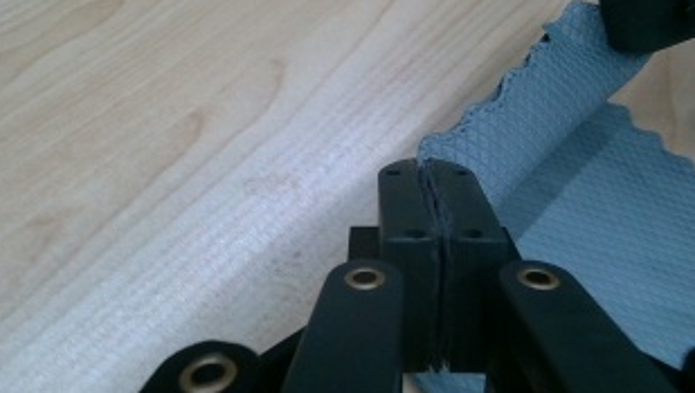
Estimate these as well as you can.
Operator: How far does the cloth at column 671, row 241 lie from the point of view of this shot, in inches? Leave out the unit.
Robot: 5.3
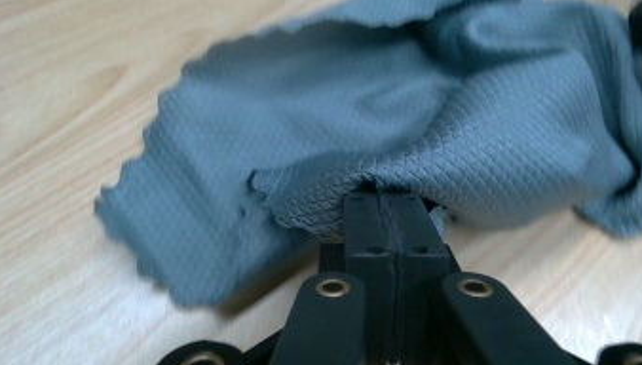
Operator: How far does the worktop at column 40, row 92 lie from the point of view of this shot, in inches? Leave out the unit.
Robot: 6.4
